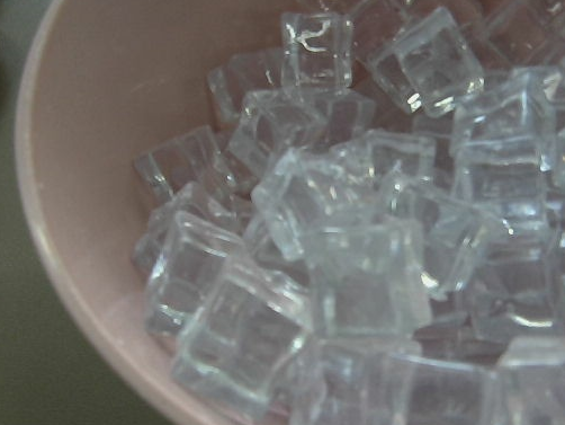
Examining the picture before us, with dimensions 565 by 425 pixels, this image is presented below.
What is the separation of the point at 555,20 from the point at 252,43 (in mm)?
106

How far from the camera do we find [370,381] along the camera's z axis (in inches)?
4.17

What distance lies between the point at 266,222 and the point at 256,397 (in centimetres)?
4.5

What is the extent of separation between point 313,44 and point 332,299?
0.104 metres

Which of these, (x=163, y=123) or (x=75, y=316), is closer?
(x=75, y=316)

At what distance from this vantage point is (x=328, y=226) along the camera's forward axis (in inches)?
4.88

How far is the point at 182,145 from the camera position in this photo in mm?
170

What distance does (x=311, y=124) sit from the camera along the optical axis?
0.177m

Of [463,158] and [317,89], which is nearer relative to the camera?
[463,158]

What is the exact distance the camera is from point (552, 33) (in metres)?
0.178

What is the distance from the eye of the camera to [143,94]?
0.553 ft

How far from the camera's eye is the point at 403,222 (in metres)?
0.121

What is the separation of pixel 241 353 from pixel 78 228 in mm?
52

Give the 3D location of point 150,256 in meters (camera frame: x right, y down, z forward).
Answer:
(-0.036, 0.012, 0.144)

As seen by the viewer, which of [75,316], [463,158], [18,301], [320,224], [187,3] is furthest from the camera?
[18,301]

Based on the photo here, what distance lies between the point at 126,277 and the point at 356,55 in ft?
0.381

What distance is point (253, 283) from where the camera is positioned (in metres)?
0.111

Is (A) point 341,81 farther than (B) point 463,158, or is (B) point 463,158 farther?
(A) point 341,81

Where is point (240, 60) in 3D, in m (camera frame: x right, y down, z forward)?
(-0.015, -0.054, 0.189)

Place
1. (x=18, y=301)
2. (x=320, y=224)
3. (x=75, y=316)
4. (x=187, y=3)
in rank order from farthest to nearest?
(x=18, y=301), (x=187, y=3), (x=320, y=224), (x=75, y=316)

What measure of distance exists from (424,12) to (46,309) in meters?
0.184

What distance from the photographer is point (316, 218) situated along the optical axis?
128 millimetres

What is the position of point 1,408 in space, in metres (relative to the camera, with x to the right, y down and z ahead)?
(-0.102, 0.071, 0.194)
